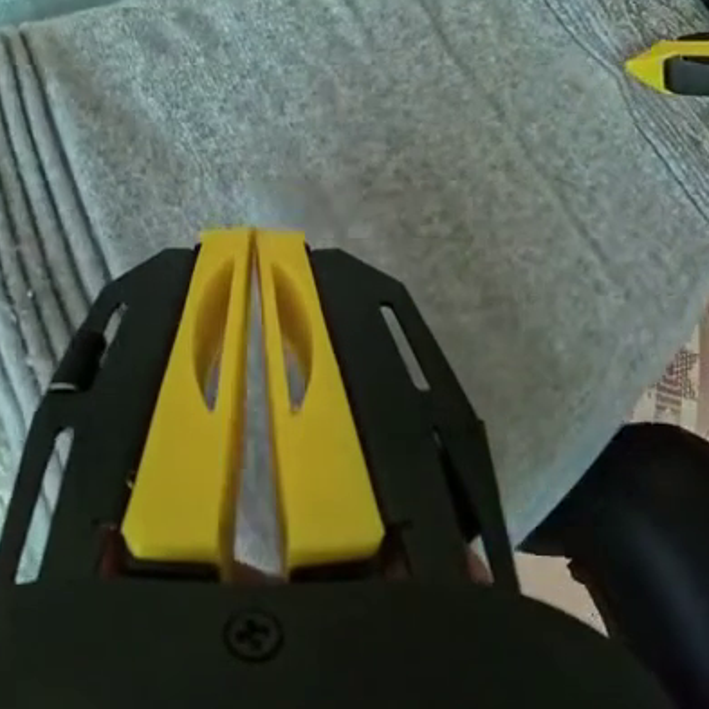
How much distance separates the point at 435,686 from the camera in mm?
52

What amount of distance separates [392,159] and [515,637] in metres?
0.206

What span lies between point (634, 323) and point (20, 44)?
32.2 cm

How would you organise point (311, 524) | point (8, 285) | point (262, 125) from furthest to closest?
point (262, 125)
point (8, 285)
point (311, 524)

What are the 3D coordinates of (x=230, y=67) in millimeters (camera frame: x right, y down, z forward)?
(-53, -129, 198)

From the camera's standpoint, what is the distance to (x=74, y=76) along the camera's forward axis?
162 mm

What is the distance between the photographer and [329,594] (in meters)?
0.058

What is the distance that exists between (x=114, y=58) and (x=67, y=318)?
0.380 ft

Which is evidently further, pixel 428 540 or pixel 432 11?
pixel 432 11

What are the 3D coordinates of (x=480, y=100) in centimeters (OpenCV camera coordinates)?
(7.4, -13.4, 25.1)

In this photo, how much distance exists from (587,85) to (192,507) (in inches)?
13.81

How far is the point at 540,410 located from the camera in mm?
224

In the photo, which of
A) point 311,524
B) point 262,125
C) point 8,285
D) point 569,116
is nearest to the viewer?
point 311,524

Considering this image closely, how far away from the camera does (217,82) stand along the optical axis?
0.640 feet

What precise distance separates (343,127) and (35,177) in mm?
137

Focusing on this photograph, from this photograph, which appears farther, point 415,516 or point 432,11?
point 432,11

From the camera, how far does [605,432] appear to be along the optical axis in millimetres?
241

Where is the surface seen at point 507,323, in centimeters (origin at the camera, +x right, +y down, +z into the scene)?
(6.9, -1.2, 22.6)

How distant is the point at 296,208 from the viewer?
200 millimetres

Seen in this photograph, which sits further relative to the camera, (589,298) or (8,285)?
(589,298)

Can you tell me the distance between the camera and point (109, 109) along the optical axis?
0.170 m

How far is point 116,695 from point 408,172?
222mm

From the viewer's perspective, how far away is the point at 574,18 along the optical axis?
298 millimetres
